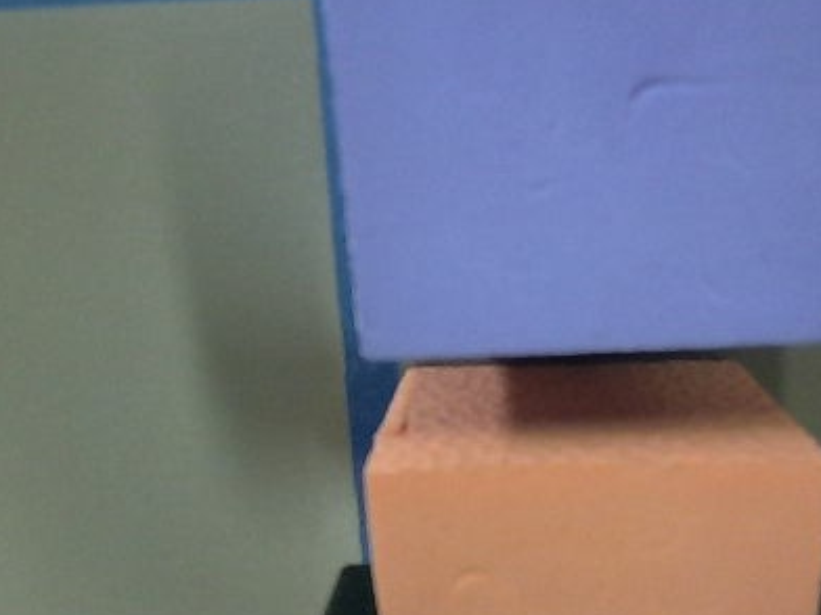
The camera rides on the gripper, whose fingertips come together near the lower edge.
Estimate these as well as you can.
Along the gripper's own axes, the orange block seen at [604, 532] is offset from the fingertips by 0 inches right, 1 inch up and 1 inch back.
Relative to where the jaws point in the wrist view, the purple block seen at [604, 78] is 3 inches up.
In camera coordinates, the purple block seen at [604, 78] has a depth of 4 inches.
